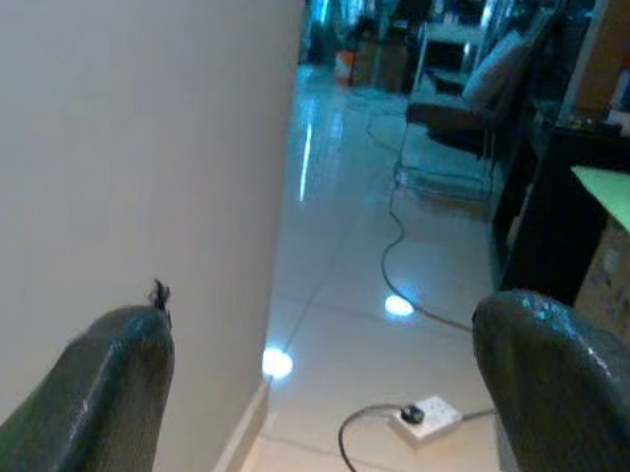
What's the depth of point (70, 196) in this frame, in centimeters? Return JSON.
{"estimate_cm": 32.2}
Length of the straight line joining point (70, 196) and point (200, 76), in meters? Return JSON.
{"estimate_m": 0.189}
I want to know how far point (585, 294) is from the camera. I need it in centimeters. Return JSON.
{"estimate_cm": 104.7}
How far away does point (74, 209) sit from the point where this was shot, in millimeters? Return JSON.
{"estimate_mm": 329}
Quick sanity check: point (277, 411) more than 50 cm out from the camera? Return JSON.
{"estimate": true}
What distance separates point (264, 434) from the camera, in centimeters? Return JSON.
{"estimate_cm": 97.6}
